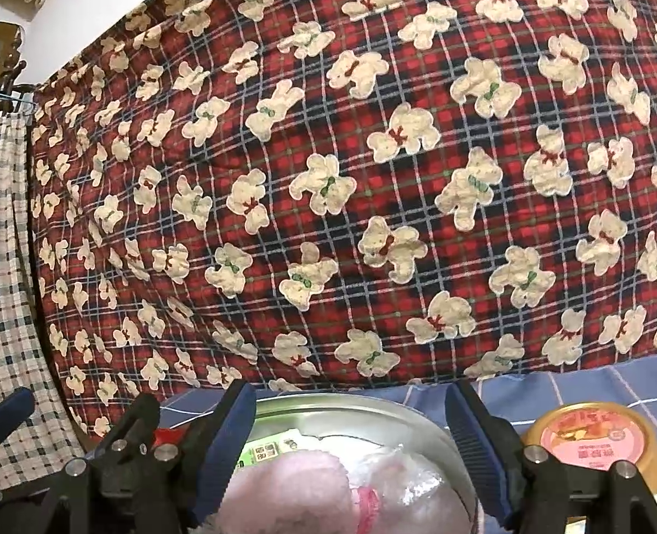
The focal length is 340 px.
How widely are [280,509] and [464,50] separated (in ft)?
1.393

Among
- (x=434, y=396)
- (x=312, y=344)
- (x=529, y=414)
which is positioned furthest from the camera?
(x=312, y=344)

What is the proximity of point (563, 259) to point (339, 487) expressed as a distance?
12.63 inches

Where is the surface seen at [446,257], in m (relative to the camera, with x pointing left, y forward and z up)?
(-0.124, 0.340, 0.011)

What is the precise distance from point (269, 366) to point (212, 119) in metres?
0.349

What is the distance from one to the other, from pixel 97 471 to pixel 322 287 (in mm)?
330

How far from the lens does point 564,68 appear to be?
10.05 inches

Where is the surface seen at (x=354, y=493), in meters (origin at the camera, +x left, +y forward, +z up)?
(-0.015, 0.181, -0.145)

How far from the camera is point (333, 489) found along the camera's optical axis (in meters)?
0.140

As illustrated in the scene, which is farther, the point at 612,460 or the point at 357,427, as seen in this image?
the point at 357,427

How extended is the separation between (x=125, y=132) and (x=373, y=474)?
23.23 inches

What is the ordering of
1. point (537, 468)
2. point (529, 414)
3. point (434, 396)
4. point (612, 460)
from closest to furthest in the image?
point (537, 468)
point (612, 460)
point (529, 414)
point (434, 396)

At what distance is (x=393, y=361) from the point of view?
0.386 meters

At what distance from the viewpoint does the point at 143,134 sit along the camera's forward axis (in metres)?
0.443

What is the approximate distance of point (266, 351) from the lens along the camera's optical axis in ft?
1.458

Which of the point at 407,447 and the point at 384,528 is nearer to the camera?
the point at 384,528

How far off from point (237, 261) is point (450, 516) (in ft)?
1.191

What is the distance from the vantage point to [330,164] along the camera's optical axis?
35.7 centimetres

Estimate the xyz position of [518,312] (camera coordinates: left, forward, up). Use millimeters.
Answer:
(-209, 328, -47)

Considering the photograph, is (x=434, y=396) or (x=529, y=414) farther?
(x=434, y=396)

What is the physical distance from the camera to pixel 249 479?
0.154m

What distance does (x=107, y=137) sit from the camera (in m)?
0.476

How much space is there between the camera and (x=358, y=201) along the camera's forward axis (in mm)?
352
